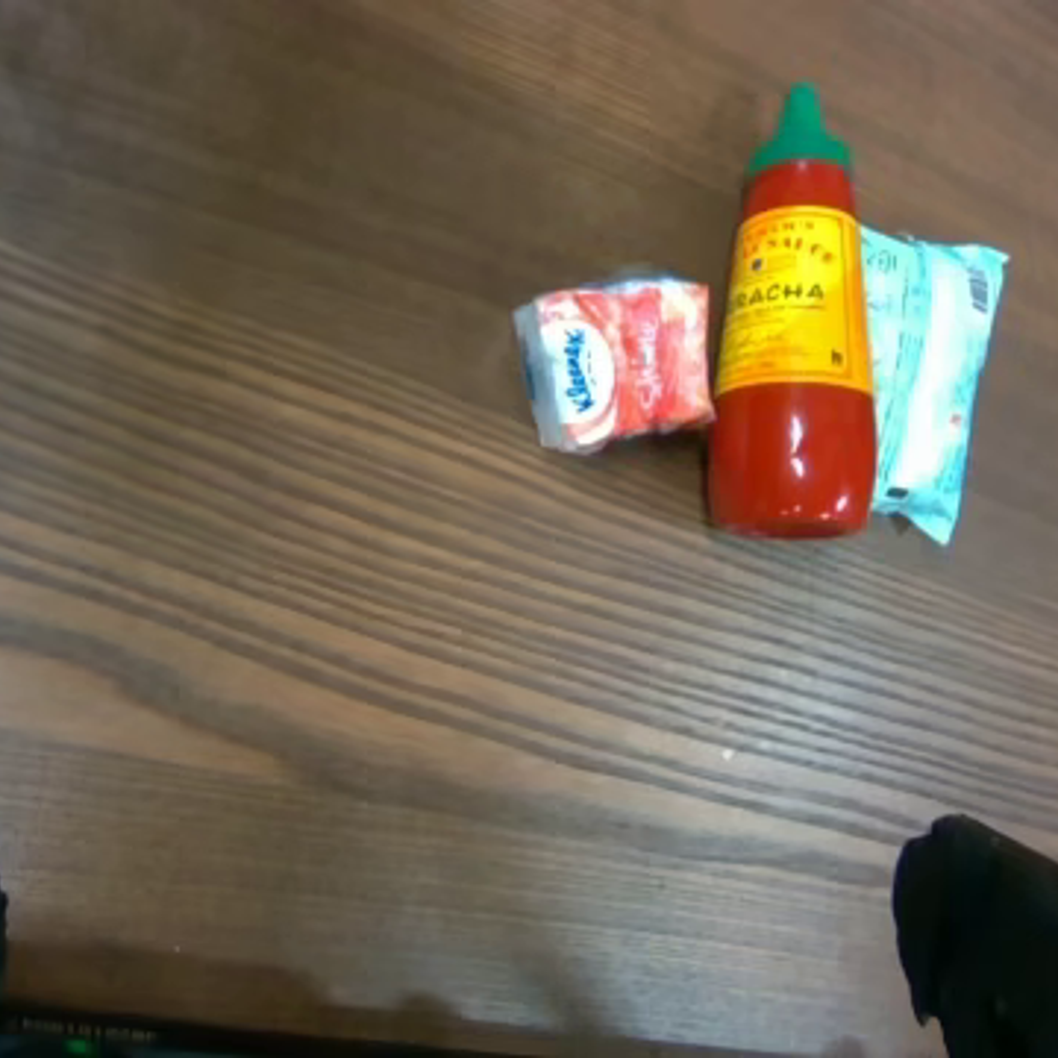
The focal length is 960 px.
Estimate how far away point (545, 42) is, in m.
0.365
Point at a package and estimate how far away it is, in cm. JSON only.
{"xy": [615, 354], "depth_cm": 33.9}
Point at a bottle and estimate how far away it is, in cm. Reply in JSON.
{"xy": [792, 436], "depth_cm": 33.5}
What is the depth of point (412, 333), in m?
0.347
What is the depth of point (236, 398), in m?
0.326
